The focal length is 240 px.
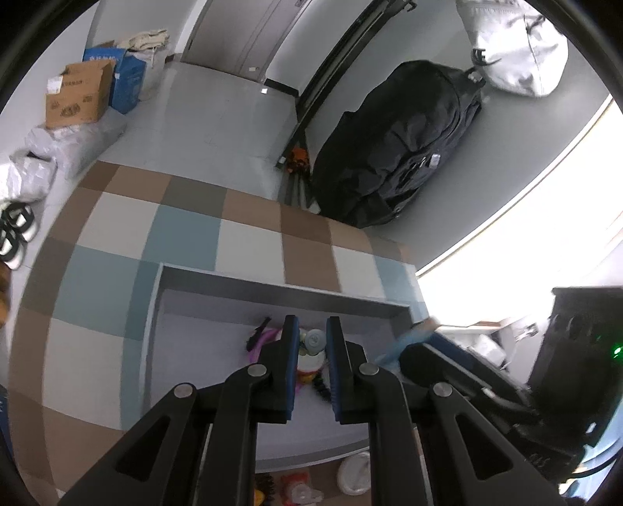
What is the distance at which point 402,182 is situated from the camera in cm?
42.5

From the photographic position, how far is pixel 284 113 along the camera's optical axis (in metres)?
1.559

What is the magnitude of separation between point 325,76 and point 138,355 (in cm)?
212.5

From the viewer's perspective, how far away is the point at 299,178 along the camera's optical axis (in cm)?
106.3

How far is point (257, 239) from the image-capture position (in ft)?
0.744

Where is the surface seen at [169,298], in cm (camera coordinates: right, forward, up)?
(-8.5, 12.7, -2.0)

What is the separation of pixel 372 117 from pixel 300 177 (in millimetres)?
679

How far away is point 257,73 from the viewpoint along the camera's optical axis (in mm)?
1666

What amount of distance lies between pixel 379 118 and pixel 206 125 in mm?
1026

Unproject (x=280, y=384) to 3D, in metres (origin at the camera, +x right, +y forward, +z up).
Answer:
(-0.010, 0.074, -0.040)

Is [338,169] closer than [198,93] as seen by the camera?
Yes

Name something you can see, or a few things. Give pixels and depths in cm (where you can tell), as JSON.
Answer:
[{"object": "black backpack", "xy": [393, 144], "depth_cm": 37.8}, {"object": "white lid", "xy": [354, 475]}, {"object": "grey open box", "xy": [273, 290], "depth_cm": 13.6}]

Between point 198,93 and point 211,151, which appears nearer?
point 211,151

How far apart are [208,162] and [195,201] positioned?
82.8cm

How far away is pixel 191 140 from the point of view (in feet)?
2.937

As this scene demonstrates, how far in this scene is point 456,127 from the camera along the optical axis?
1.074 feet

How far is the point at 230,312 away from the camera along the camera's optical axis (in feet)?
0.497

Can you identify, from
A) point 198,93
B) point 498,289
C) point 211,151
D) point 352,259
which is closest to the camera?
point 352,259
